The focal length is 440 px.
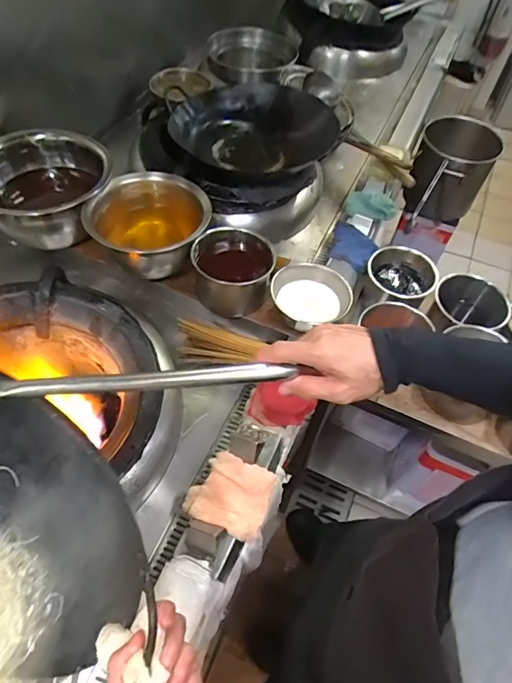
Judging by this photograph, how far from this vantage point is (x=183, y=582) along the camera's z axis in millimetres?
626

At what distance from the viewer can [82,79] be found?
1295 millimetres

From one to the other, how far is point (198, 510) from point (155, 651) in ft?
0.868

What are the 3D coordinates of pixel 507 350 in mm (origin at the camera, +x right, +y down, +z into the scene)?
(252, 9, 441)

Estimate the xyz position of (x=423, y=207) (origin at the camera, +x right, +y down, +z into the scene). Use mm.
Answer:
(619, -495, 1619)

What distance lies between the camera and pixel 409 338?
1.477ft

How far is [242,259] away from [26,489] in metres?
0.608

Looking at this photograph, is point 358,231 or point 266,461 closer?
point 266,461

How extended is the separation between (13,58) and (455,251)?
182.7 centimetres

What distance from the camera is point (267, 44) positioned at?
172.0 centimetres

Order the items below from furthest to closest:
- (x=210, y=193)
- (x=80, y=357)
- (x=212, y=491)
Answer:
(x=210, y=193) > (x=80, y=357) > (x=212, y=491)

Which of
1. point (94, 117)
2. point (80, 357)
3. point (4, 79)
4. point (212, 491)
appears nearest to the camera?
point (212, 491)

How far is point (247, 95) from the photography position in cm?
128.8

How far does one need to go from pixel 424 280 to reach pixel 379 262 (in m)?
0.121

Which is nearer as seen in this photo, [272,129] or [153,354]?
[153,354]

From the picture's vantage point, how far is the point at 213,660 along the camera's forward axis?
48.12 inches

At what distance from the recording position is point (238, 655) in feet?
4.053

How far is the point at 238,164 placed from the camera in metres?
1.204

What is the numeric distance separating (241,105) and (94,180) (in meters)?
0.477

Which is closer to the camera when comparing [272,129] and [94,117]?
[272,129]

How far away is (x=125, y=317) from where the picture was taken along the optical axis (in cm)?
86.3

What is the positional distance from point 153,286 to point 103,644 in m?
0.697

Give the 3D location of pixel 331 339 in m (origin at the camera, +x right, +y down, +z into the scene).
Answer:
(0.077, -0.002, 0.447)
